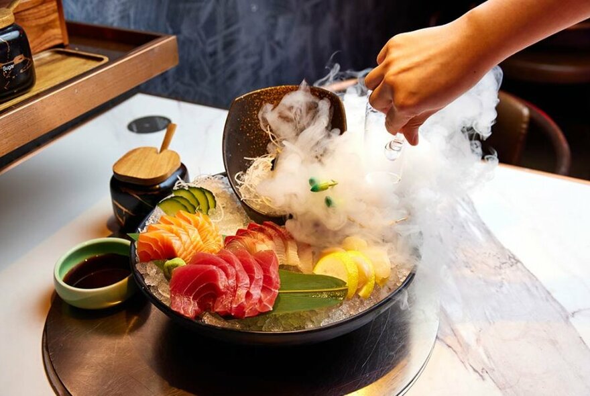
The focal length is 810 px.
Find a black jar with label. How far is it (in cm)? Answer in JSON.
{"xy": [140, 198], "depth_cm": 96.0}
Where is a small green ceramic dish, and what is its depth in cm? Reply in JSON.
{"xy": [98, 292], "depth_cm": 84.8}
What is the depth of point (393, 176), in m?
0.896
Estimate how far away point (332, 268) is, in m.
0.811
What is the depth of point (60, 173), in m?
1.138
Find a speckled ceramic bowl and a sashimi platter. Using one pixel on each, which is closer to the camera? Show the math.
Speckled ceramic bowl: at (257, 139), depth ≈ 98.5 cm
Sashimi platter: at (272, 254), depth ≈ 80.5 cm
Compare the depths: 80.5 < 98.5
Closer to the camera: sashimi platter
